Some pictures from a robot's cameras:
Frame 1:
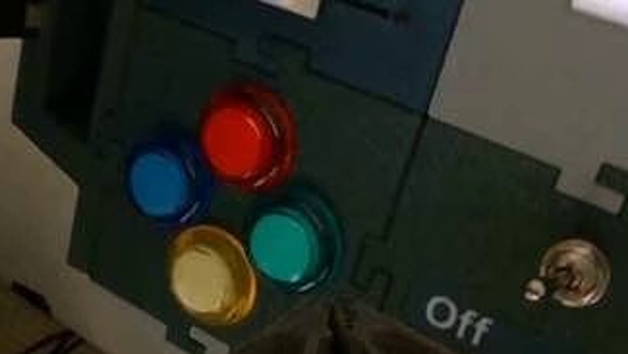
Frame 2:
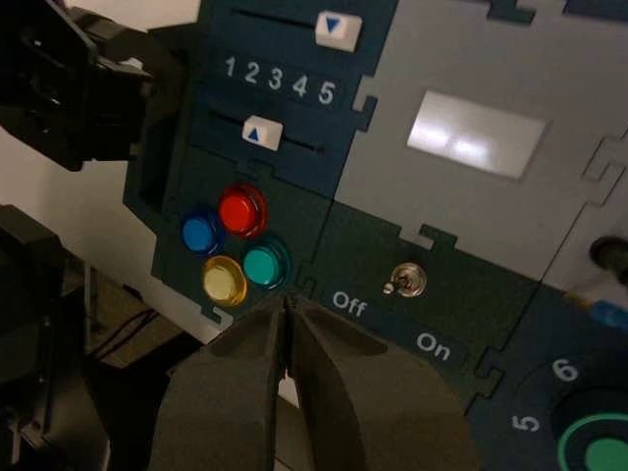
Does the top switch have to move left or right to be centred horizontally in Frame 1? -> left
